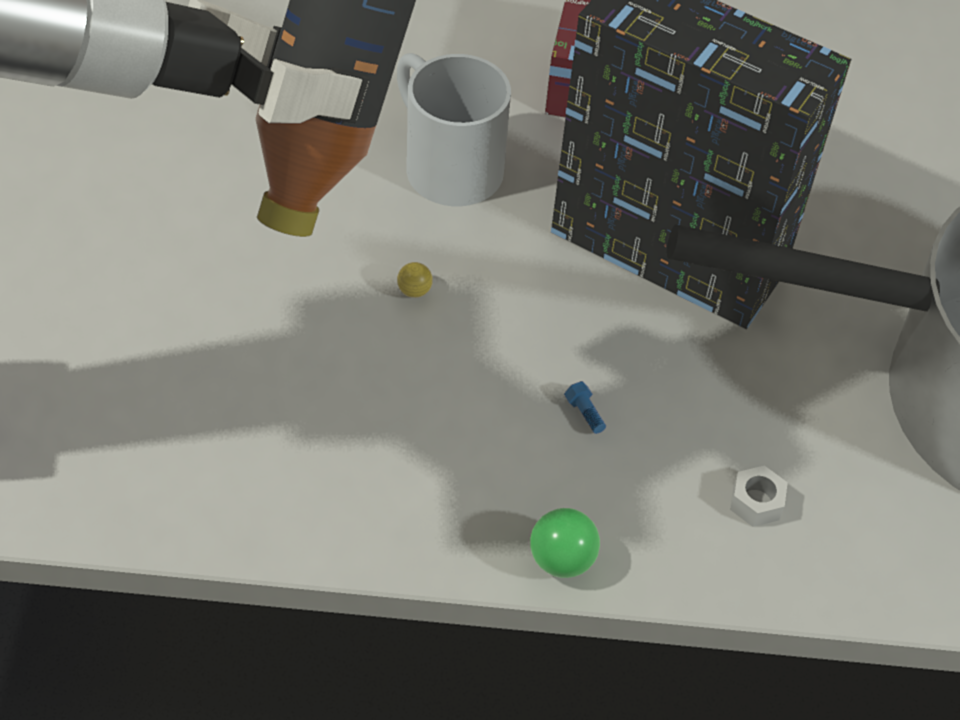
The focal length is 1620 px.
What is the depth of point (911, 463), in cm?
106.9
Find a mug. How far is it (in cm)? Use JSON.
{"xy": [453, 148], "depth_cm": 113.9}
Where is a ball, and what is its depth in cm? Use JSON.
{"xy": [414, 279], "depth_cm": 111.4}
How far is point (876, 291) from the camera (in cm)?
100.7
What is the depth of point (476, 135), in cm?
113.1
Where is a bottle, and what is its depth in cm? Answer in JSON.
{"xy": [318, 139], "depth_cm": 79.4}
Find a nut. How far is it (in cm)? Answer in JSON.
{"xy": [763, 484], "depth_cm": 104.4}
